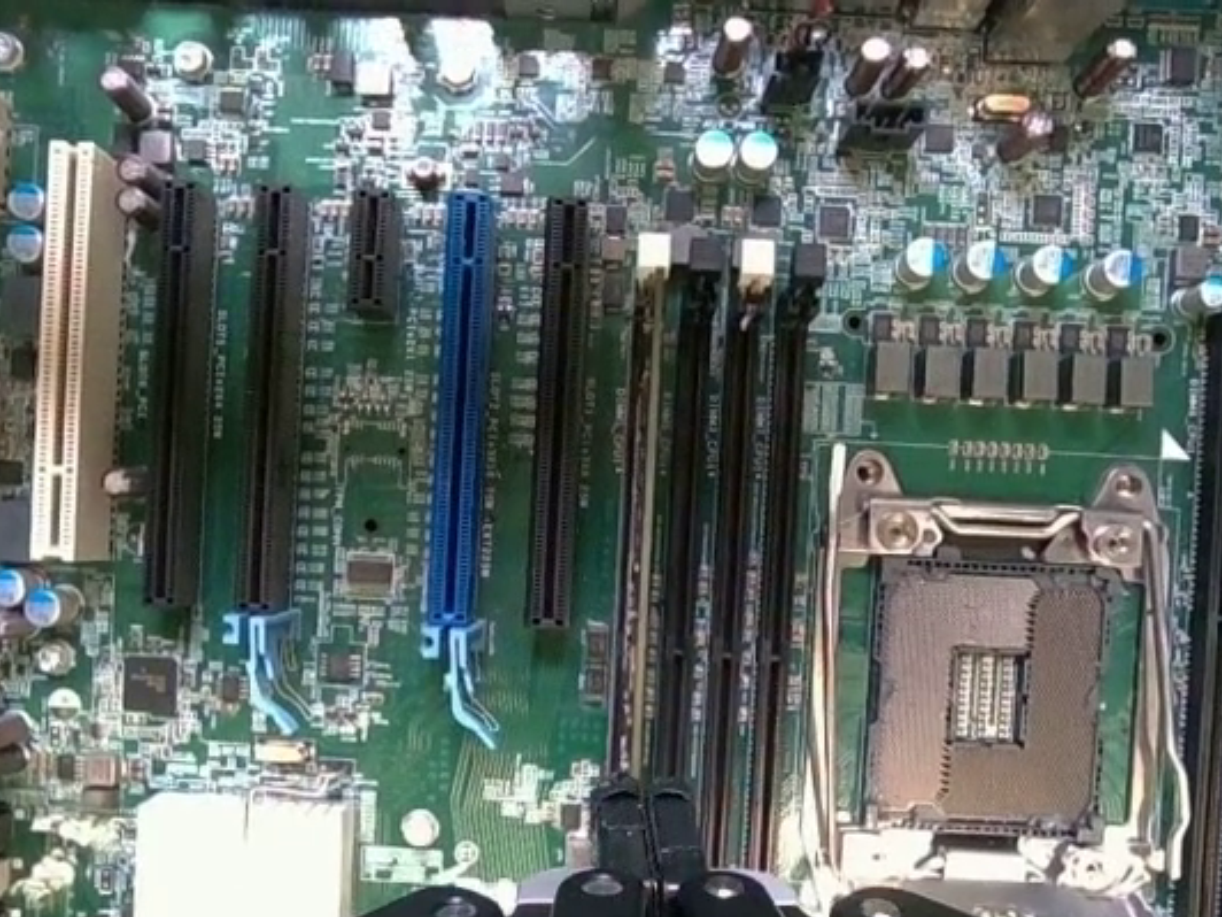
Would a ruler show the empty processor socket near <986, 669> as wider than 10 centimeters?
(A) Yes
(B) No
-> (B) No
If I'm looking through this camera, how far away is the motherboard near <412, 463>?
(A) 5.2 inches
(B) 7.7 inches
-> (B) 7.7 inches
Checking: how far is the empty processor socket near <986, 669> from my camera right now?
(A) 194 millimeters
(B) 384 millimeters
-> (A) 194 millimeters
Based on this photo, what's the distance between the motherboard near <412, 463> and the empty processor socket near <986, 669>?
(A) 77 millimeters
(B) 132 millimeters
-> (B) 132 millimeters
